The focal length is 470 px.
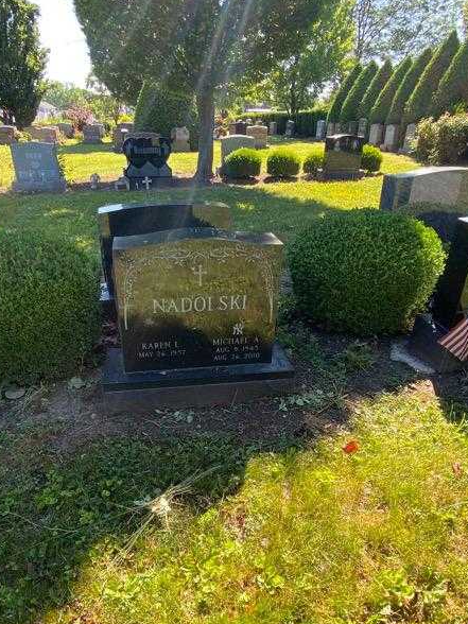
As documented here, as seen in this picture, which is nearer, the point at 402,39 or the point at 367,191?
the point at 367,191

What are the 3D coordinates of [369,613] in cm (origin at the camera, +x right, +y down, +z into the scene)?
(67, 150, 221)

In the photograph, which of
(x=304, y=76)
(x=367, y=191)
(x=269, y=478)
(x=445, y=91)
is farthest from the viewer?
(x=304, y=76)

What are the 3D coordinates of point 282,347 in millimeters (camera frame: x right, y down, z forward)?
(480, 381, 4736)

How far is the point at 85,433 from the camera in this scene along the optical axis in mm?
3487

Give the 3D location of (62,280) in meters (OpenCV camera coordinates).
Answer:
(-1.49, -0.25, 4.03)

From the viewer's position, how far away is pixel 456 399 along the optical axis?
158 inches

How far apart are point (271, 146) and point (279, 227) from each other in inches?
727

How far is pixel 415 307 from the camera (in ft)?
16.3

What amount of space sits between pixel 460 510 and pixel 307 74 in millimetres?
45300

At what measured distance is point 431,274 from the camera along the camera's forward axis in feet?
15.6

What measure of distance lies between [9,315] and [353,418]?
2.96 m

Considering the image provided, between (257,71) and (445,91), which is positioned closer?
(257,71)

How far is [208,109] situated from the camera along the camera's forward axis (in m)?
14.6

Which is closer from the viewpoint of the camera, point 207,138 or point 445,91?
point 207,138

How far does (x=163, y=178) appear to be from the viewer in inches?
613

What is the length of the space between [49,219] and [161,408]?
8.19 m

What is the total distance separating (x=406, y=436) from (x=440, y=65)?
77.6 feet

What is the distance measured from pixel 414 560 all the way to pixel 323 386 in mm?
1814

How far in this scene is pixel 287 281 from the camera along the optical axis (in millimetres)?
6725

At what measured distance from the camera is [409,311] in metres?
4.93

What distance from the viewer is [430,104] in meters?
22.2

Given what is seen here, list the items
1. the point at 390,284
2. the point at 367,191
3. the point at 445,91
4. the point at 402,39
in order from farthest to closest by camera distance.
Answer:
the point at 402,39 → the point at 445,91 → the point at 367,191 → the point at 390,284
